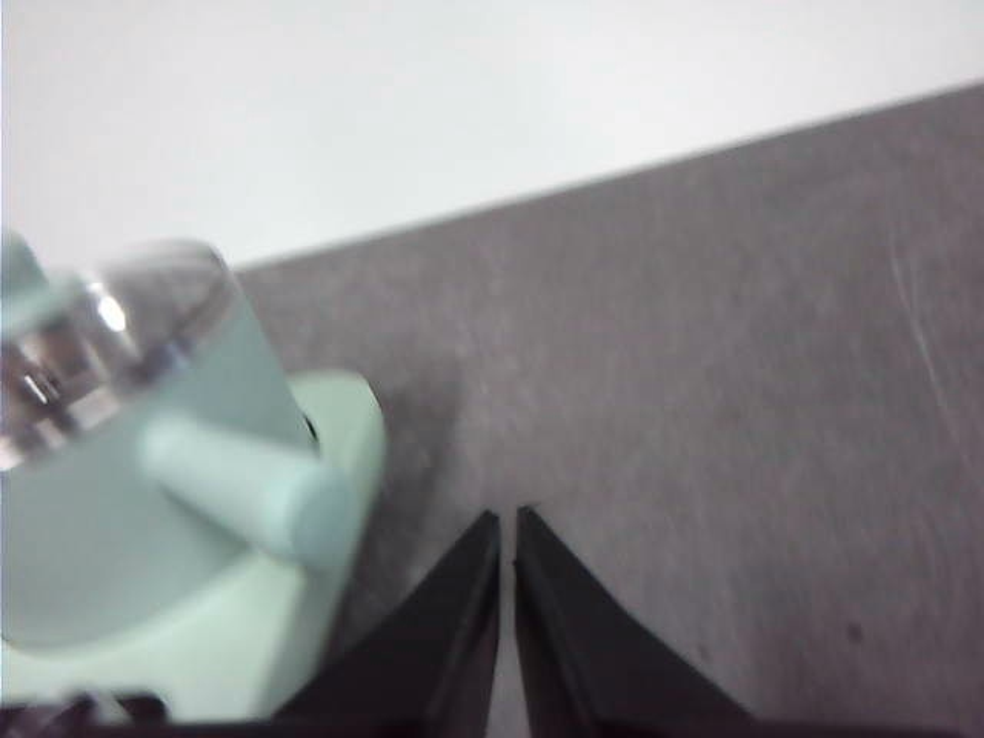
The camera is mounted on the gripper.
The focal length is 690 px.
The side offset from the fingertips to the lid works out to 0.170 m to the left.
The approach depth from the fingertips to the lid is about 0.167 m.
